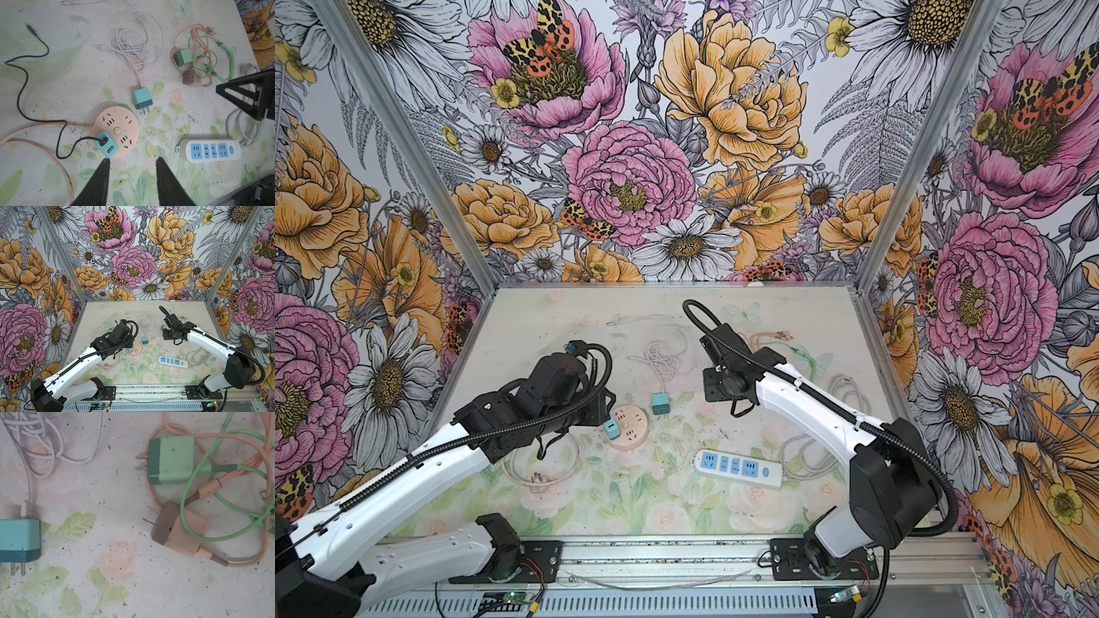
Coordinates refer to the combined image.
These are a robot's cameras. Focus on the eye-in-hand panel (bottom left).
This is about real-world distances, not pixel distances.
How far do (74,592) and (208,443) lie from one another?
222 mm

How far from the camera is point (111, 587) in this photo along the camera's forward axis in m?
0.21

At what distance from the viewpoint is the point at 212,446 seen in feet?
0.59

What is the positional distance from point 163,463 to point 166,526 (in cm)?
5.8

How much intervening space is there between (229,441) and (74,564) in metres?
0.22

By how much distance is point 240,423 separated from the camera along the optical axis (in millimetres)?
217

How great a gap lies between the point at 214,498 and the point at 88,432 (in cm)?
16.3

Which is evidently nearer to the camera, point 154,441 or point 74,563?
point 154,441

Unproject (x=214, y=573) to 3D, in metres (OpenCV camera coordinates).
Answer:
(0.084, 0.060, 0.208)

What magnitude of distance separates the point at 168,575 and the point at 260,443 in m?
0.17

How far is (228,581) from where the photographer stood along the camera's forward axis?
0.21 m

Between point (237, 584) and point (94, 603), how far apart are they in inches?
6.33

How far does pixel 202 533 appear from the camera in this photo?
18.4 centimetres

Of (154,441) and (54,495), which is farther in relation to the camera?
(54,495)

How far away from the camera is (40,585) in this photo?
21.5 centimetres

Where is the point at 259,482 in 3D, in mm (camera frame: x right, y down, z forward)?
(131, -32, 212)

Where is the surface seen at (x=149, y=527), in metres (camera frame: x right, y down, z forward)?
(0.013, 0.014, 0.214)

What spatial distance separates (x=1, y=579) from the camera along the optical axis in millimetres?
217

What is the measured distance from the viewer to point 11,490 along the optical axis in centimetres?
22.3

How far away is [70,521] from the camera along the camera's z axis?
217 millimetres

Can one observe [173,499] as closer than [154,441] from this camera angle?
No
